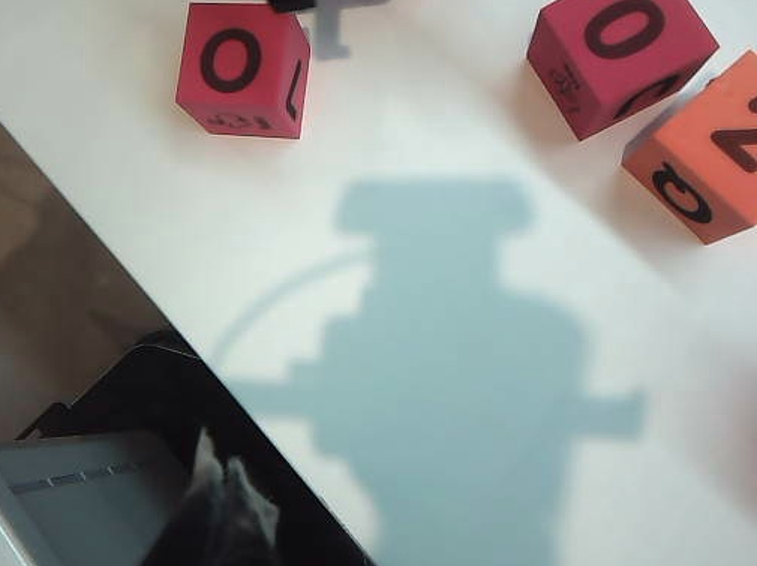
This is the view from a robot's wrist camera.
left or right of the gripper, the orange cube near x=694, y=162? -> right
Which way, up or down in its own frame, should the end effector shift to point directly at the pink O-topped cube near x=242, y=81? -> down
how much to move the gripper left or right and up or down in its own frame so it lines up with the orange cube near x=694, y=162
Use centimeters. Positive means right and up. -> 16.4, -3.8
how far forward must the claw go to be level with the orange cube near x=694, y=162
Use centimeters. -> 18.0
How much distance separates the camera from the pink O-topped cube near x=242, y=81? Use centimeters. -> 31.5
